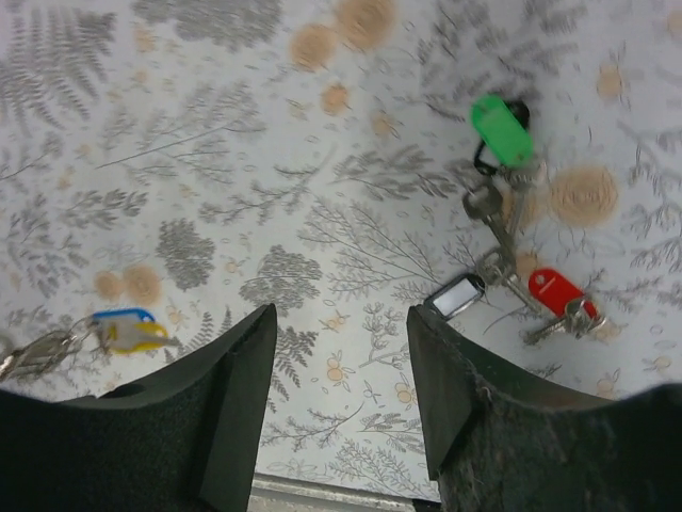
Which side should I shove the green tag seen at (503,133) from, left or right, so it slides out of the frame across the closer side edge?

left

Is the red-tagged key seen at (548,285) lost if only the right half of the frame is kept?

no

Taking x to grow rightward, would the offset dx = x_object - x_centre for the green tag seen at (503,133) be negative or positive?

positive

